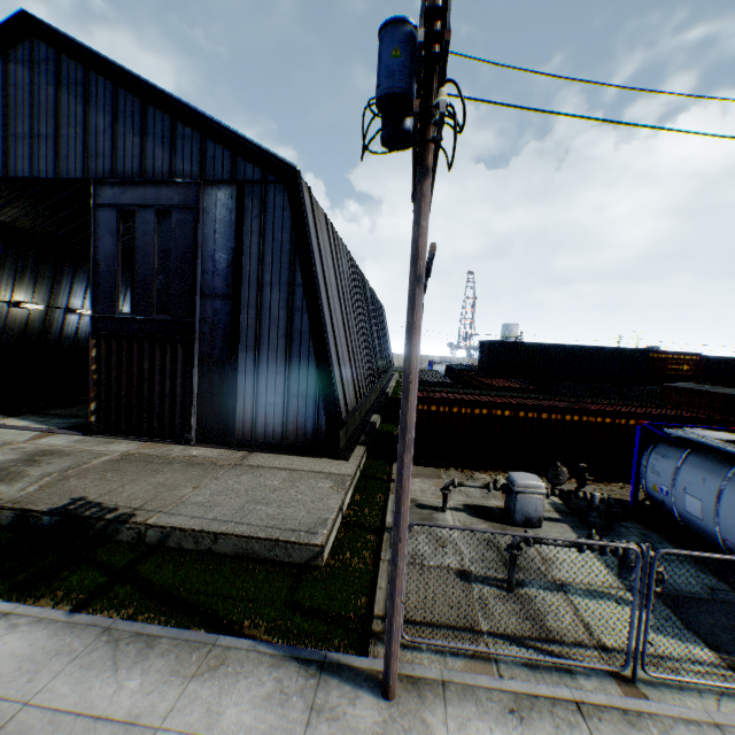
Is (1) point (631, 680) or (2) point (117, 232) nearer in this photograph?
(1) point (631, 680)

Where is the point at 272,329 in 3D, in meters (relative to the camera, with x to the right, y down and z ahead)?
(-3.76, -1.53, 14.58)

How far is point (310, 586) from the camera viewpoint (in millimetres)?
7703

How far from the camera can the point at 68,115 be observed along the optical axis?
49.4ft

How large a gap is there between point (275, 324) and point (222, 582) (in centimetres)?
936

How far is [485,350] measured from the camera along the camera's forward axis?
2961 centimetres

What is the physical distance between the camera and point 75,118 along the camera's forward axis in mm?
15039

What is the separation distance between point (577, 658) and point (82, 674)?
7.69 metres

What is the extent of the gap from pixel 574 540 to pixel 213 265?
14649 millimetres

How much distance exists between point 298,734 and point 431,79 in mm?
8540

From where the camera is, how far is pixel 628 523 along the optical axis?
11.4 meters

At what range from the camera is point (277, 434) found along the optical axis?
14797mm

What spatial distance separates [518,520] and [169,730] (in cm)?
912

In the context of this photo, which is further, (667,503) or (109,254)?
(109,254)

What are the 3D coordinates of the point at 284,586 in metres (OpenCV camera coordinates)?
(-1.73, 4.54, 7.62)

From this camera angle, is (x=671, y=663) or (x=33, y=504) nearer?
(x=671, y=663)

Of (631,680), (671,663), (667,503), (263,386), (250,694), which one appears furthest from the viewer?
(263,386)

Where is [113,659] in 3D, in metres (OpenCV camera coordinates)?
(-3.87, 4.45, 5.60)

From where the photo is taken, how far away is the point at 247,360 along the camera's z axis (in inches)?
581

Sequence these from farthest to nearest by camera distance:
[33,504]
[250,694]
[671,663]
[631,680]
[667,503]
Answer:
1. [667,503]
2. [33,504]
3. [671,663]
4. [631,680]
5. [250,694]

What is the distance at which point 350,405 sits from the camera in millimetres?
16812

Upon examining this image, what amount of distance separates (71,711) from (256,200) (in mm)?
14613

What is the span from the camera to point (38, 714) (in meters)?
4.74
